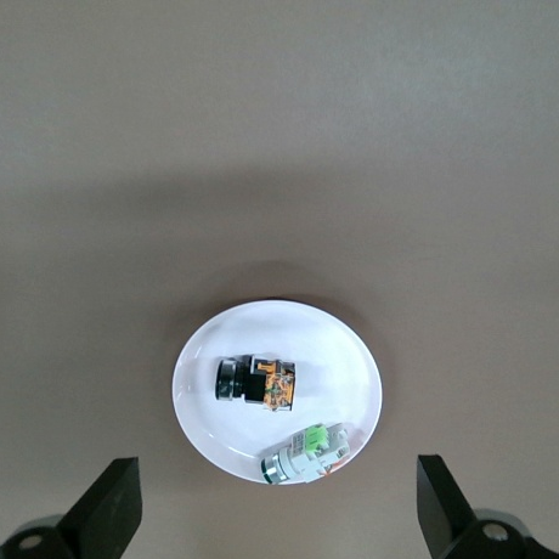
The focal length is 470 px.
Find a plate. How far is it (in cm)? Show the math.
Pixel: (235, 432)
Edges: (173, 404), (378, 375)
Apparent span = sqrt((378 - 173)^2 + (404 - 375)^2) = 207 px
Physical span ≈ 18.3 cm
Depth = focal length * physical span / apparent span = 470 * 18.3 / 207 = 41.6 cm
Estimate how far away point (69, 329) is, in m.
0.42
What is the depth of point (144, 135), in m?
0.36
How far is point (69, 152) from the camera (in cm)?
36.8
